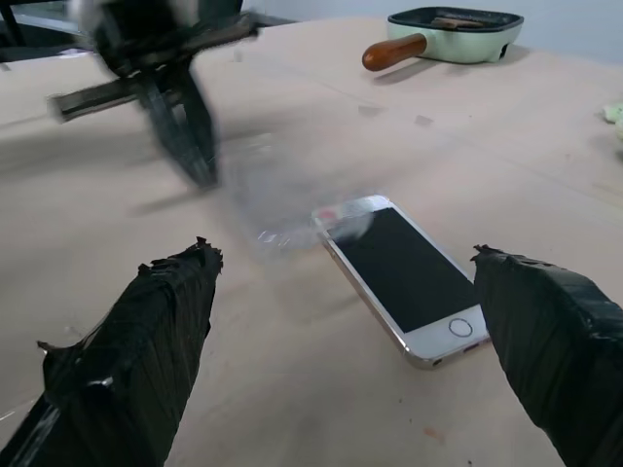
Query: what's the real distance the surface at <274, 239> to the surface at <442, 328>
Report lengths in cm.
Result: 10.2 centimetres
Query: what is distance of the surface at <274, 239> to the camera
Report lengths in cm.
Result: 22.0 centimetres
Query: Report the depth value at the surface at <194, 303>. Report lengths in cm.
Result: 8.2 centimetres
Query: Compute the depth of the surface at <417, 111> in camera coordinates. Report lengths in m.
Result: 0.368 metres
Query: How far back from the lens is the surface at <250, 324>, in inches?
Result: 6.9 inches
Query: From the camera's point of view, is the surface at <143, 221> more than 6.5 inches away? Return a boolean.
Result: True
